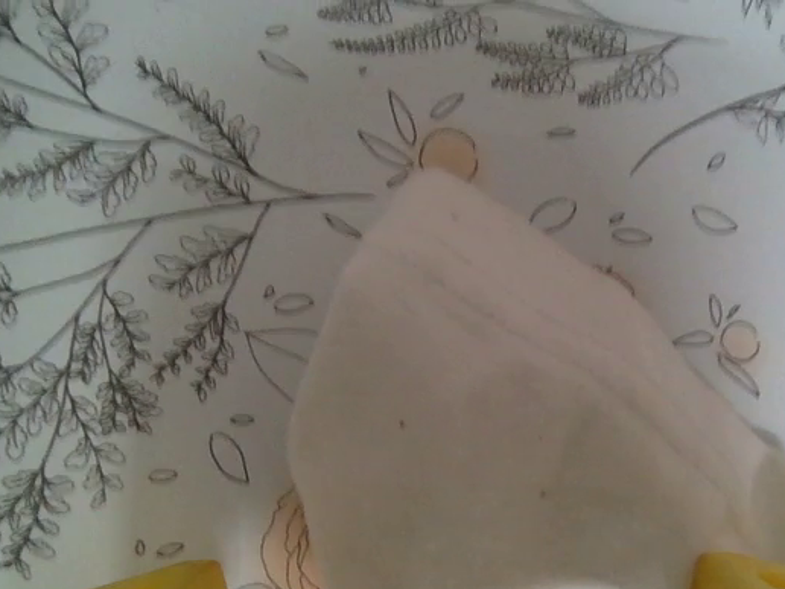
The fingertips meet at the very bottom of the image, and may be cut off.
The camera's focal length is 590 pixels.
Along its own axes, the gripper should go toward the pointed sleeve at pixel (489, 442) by 0.005 metres right and 0.020 metres up.
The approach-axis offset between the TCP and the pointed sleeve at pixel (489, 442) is 0.009 metres.
